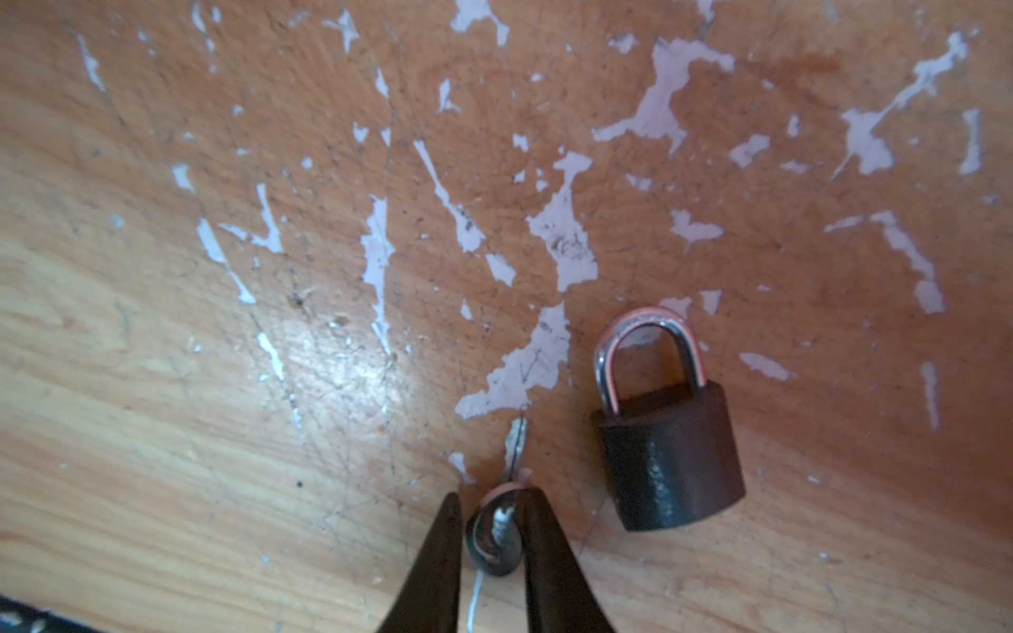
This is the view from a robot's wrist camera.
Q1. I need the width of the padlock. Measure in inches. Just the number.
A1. 1.2

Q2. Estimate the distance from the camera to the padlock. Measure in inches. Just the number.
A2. 3.3

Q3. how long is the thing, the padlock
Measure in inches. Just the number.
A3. 2.0

